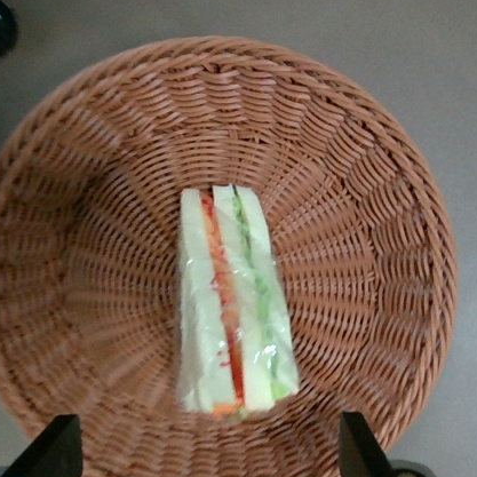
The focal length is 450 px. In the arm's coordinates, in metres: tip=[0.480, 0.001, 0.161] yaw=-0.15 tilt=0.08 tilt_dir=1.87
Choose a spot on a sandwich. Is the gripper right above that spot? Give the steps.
Sandwich: pixel (230, 302)
Where the gripper would land: (245, 370)
Offset right in the image ≈ -0.010 m
Offset up in the image ≈ 0.031 m
Image right, in the arm's axes = (cos(yaw), sin(yaw)) = (cos(-0.15), sin(-0.15)) = (0.989, -0.149)
Image up, in the arm's axes = (-sin(yaw), cos(yaw)) = (0.149, 0.989)
Move = offset right · image right + offset up · image up = -0.010 · (0.989, -0.149) + 0.031 · (0.149, 0.989) = (-0.005, 0.032) m
New position = tip + move = (0.480, 0.001) + (-0.005, 0.032) = (0.475, 0.033) m
Distance to move = √((-0.005)² + 0.032²) = 0.032 m
Lined up (within 0.02 m)? 0.032 ≥ 0.02, so no
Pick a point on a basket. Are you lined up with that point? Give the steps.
Basket: pixel (37, 222)
Where the gripper would land: (245, 370)
Offset right in the image ≈ -0.140 m
Offset up in the image ≈ 0.075 m
Image right, in the arm's axes = (cos(yaw), sin(yaw)) = (cos(-0.15), sin(-0.15)) = (0.989, -0.149)
Image up, in the arm's axes = (-sin(yaw), cos(yaw)) = (0.149, 0.989)
Move = offset right · image right + offset up · image up = -0.140 · (0.989, -0.149) + 0.075 · (0.149, 0.989) = (-0.127, 0.095) m
New position = tip + move = (0.480, 0.001) + (-0.127, 0.095) = (0.353, 0.096) m
Distance to move = √((-0.127)² + 0.095²) = 0.159 m
Lined up (within 0.02 m)? 0.159 ≥ 0.02, so no
